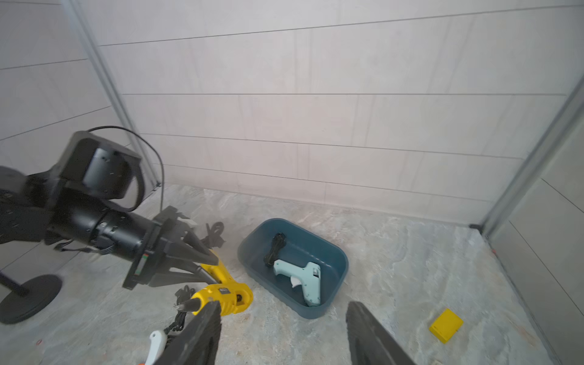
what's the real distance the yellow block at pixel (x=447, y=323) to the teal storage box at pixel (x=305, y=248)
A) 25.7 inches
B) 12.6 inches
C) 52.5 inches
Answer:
B)
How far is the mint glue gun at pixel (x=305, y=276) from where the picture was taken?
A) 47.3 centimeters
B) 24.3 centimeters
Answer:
A)
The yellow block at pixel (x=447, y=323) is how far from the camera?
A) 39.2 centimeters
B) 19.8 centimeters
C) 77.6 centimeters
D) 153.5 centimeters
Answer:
A)
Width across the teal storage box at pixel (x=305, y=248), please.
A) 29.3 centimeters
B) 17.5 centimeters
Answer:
B)
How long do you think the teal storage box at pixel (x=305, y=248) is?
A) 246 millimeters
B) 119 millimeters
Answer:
A)
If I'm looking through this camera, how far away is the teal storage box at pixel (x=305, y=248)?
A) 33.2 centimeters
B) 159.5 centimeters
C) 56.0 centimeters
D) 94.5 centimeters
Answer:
C)
